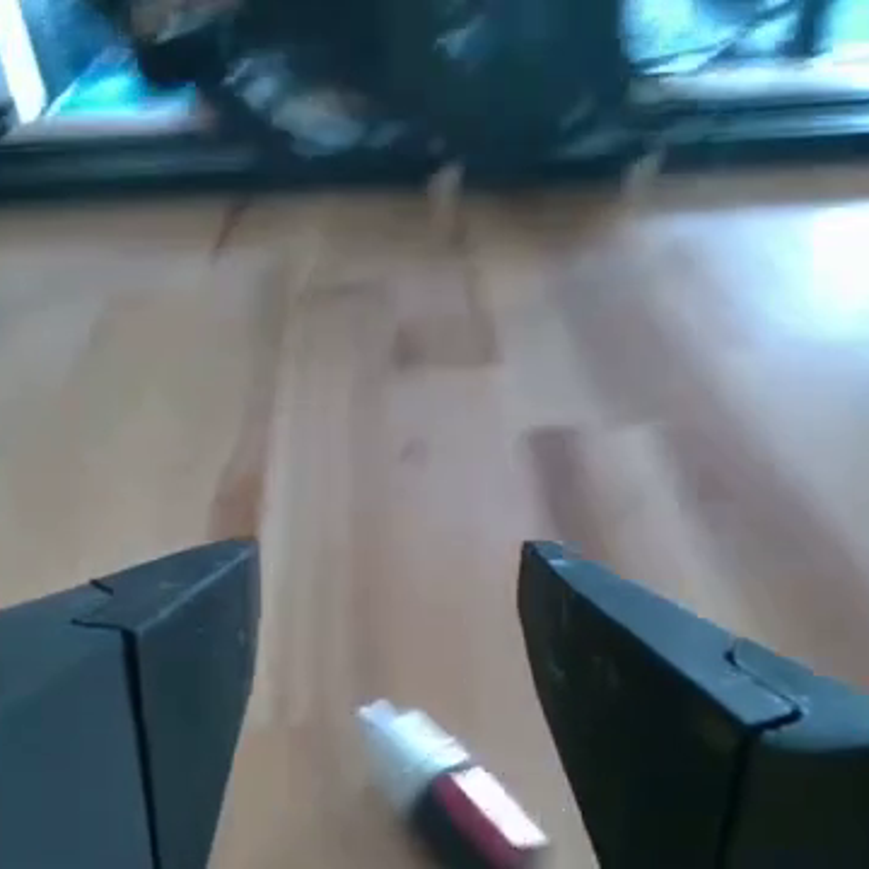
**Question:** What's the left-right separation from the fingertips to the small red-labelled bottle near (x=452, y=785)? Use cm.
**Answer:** 1.8 cm right

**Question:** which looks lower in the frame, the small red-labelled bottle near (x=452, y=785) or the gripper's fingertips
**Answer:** the small red-labelled bottle near (x=452, y=785)

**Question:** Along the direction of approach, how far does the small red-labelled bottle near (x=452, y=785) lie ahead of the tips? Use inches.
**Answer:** approx. 1.5 in

